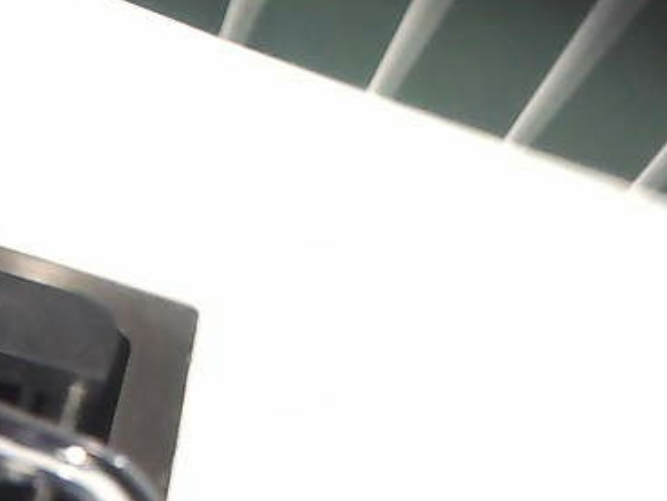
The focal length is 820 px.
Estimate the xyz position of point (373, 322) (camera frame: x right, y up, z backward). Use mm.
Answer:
(18, -33, -378)

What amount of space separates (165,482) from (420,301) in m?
0.173

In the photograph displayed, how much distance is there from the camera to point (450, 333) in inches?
15.55

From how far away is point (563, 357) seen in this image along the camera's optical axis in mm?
416

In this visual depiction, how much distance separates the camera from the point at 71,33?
1.236ft

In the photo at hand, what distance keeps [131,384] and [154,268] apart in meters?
0.067

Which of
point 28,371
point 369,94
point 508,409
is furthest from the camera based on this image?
point 369,94

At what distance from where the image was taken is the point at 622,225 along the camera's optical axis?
0.450m

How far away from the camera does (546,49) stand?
399 millimetres

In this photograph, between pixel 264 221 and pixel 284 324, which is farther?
pixel 264 221

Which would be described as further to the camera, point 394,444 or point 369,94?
point 369,94

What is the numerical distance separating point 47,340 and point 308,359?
0.108 metres

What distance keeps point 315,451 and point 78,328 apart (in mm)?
101

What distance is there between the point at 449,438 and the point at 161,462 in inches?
5.02

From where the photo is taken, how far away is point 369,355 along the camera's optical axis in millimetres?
362

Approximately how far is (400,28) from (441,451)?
0.634 ft

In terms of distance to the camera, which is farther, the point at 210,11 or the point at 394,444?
the point at 210,11

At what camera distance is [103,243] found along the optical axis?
1.137 ft

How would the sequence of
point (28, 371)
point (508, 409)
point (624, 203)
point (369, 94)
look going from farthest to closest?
point (624, 203) → point (369, 94) → point (508, 409) → point (28, 371)

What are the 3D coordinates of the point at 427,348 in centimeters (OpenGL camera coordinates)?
(4.3, -4.5, -38.1)

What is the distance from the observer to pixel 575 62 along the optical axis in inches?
15.86

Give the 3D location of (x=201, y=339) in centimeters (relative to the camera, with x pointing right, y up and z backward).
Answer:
(-5.4, -3.6, -32.9)

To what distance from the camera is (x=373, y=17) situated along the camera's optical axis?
0.387 m
